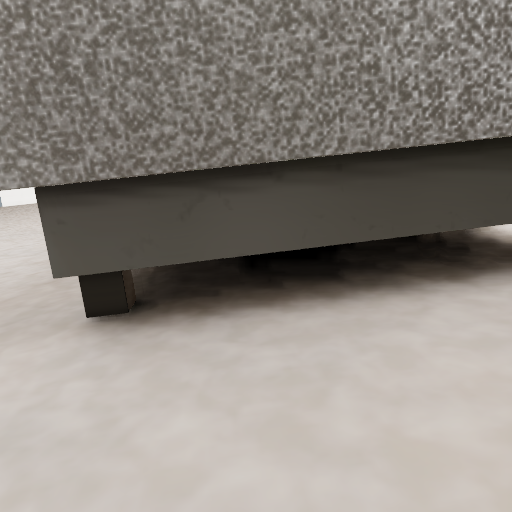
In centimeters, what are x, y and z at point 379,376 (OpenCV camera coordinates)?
(12.4, 12.1, 43.9)

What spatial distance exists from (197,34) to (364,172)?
31.0 centimetres

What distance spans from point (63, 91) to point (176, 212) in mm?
218

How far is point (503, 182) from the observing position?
694 millimetres

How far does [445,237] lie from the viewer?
3.377ft

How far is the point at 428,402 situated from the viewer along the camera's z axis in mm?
387

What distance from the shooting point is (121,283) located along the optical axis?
2.331 ft

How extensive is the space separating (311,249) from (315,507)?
0.80 metres

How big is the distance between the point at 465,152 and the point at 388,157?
0.12m

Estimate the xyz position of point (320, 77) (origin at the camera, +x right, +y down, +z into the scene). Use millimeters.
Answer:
(83, -229, 561)

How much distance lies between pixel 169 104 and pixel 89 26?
0.13m

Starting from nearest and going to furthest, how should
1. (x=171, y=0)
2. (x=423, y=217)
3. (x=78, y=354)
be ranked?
(x=171, y=0) → (x=78, y=354) → (x=423, y=217)

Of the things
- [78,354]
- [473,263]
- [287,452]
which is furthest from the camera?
[473,263]

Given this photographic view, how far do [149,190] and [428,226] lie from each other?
44.0 cm

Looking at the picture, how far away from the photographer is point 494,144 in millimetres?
680

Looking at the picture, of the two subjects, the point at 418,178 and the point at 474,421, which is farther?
the point at 418,178

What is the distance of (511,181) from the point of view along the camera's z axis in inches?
27.34

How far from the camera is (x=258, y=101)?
56.0 cm

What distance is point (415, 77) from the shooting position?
57.1 cm

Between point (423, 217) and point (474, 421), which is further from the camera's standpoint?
point (423, 217)

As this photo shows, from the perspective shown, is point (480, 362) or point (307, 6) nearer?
point (480, 362)

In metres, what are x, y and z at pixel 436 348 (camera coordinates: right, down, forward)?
(0.201, 0.103, 0.486)

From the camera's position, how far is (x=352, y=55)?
55.8 cm
